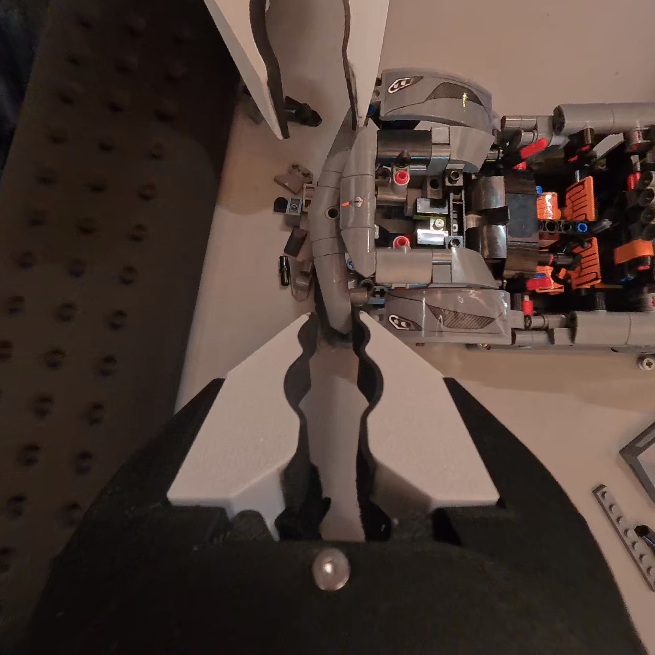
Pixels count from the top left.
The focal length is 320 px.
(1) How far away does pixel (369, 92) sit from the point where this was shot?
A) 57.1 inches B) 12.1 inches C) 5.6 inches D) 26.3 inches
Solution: C
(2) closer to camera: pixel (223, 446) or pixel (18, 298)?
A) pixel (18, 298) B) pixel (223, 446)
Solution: B
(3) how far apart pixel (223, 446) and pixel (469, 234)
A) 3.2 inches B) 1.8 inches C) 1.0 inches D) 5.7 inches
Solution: D
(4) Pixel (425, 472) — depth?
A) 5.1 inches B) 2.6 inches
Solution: B
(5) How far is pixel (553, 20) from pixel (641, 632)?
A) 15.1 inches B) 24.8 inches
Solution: A
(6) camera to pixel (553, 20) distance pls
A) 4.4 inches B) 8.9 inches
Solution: B
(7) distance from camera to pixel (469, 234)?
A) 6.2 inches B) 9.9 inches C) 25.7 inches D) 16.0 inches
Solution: A
